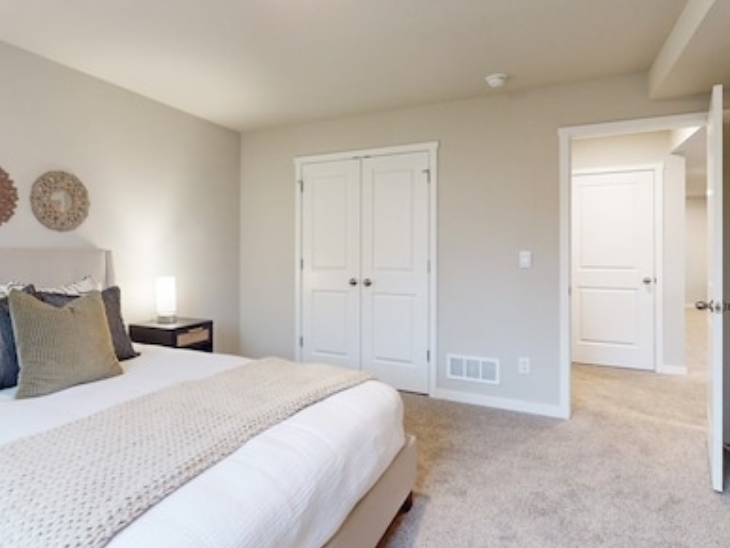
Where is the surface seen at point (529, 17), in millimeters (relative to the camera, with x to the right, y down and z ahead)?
(814, -1288, 2593)

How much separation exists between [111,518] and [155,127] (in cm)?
330

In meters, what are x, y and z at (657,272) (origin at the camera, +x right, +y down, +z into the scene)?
(2.79, -0.03, 5.23)

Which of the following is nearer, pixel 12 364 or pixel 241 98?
pixel 12 364

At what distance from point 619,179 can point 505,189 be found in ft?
7.07

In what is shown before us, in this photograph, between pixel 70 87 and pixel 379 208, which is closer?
pixel 70 87

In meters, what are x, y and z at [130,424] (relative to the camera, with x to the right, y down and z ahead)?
(-0.75, 0.48, 1.58)

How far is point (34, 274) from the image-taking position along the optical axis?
2734mm

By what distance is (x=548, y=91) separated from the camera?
3.71m

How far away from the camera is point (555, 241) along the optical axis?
3.74m

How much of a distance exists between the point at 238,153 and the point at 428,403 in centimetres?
283

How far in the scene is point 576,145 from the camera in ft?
17.9

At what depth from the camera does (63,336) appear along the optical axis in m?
2.07

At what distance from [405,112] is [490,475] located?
9.06 feet

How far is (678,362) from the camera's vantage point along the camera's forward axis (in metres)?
5.18

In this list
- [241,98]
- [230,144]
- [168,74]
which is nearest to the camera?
[168,74]

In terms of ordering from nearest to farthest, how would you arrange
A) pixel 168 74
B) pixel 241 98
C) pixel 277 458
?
pixel 277 458 < pixel 168 74 < pixel 241 98

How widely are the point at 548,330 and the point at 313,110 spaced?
2.47m

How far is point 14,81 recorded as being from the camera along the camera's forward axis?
2.67 metres

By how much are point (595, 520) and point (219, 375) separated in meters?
1.76

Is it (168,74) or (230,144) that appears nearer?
(168,74)

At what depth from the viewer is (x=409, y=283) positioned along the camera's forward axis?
13.9 ft

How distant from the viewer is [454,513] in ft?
7.75
